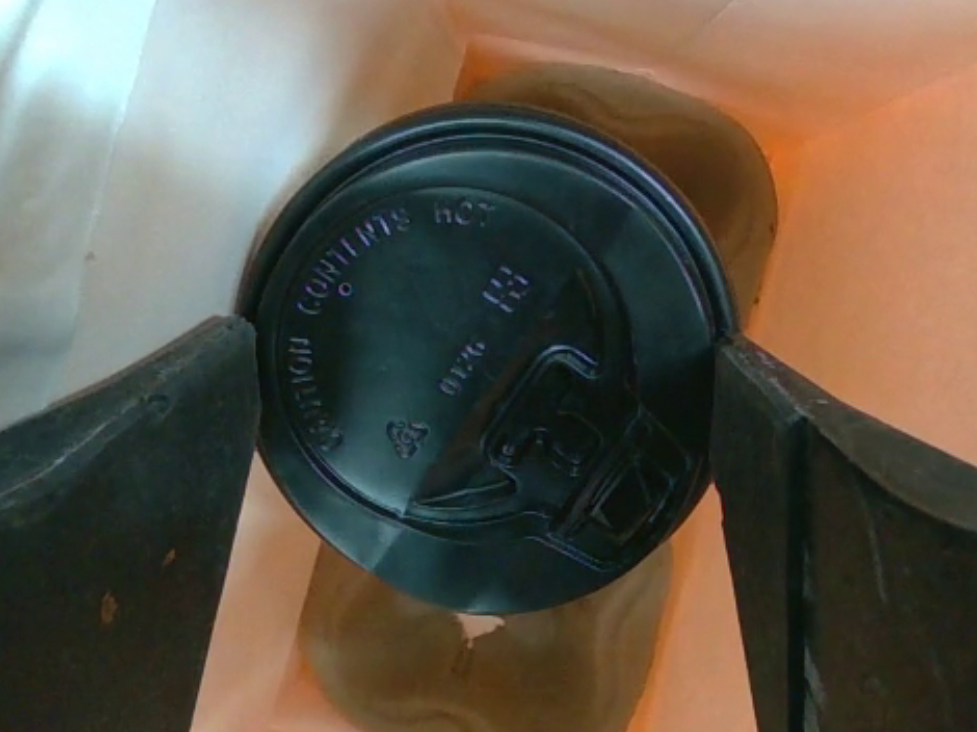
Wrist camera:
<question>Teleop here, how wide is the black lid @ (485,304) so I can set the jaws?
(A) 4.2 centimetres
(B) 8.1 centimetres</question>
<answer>B</answer>
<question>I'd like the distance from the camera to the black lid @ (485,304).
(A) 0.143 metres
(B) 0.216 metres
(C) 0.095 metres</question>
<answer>A</answer>
